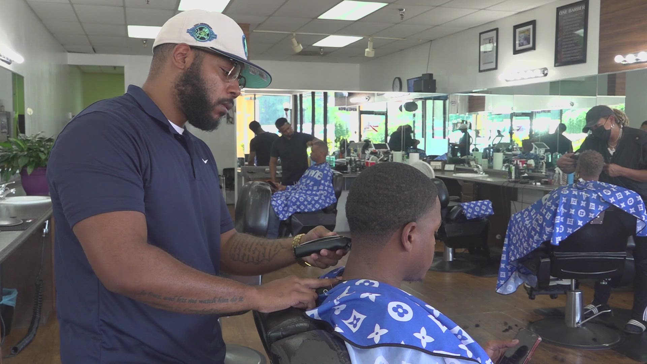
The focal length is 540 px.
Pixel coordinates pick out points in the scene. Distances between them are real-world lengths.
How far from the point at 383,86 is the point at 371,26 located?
2498mm

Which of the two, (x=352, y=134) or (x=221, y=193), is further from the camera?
(x=352, y=134)

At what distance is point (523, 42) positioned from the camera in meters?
6.05

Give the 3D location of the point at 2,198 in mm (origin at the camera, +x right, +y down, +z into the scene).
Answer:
(-1829, 91, 3090)

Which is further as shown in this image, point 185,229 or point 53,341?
point 53,341

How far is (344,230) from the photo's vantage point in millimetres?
6578

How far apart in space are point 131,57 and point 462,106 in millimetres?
5777

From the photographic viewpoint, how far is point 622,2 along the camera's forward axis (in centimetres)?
477

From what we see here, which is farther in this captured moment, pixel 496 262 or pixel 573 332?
pixel 496 262

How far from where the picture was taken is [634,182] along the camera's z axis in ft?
12.5

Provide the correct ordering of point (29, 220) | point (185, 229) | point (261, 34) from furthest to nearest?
1. point (261, 34)
2. point (29, 220)
3. point (185, 229)

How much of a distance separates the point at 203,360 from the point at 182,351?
7 cm

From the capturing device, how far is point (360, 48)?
861 cm

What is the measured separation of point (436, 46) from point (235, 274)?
7.03 metres

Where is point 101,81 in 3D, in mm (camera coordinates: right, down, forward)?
(-5077, -2309, 12391)

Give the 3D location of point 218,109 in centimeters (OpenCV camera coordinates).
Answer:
(-23, -16, 119)

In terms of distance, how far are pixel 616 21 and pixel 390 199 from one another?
465 cm

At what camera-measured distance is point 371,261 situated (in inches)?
48.1

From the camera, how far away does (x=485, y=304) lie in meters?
4.00

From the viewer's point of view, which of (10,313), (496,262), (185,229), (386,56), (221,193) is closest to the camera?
(185,229)

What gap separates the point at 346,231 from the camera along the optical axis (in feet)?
21.0

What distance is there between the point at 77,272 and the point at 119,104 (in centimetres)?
34

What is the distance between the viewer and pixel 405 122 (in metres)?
7.70
